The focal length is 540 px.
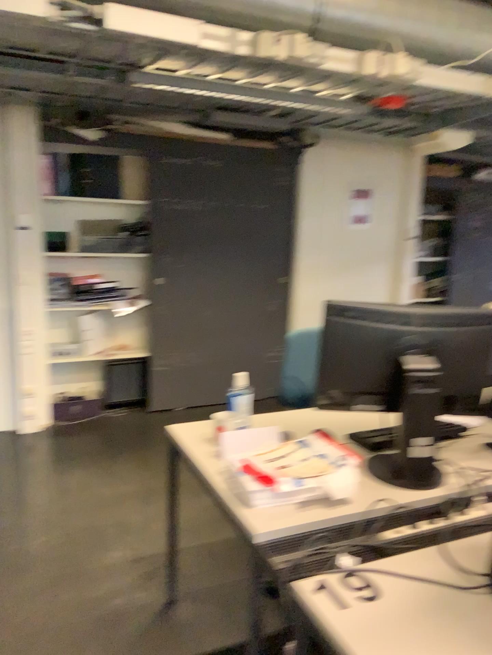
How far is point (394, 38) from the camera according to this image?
2.53 m

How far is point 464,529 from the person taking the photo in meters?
1.46

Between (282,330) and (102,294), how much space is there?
1.56m

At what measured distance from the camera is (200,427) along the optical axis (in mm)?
2049

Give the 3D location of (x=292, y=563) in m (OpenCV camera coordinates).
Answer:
(0.11, 0.57, 1.31)

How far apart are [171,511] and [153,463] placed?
1273mm

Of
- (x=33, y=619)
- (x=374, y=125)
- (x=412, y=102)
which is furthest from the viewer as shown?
(x=374, y=125)

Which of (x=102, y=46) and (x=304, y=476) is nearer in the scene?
(x=304, y=476)

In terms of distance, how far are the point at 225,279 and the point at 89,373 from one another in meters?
1.33

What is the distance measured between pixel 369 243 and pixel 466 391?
3.33 meters

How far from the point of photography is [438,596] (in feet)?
3.76

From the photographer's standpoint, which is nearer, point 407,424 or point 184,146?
point 407,424

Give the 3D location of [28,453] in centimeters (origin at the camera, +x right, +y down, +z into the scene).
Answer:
(-140, 82, 349)

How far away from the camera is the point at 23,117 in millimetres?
3641

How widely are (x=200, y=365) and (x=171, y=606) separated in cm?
247

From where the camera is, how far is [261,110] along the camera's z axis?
292cm

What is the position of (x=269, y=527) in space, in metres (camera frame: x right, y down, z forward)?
(0.06, 0.52, 1.42)

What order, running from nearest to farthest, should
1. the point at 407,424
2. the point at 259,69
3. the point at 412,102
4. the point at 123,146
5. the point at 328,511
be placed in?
the point at 328,511, the point at 407,424, the point at 259,69, the point at 412,102, the point at 123,146

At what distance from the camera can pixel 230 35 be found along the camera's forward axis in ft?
6.66

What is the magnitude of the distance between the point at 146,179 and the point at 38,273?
3.53 ft

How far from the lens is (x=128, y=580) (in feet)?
7.50

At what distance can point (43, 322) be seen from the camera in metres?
4.00

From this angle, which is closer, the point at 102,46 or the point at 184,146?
the point at 102,46
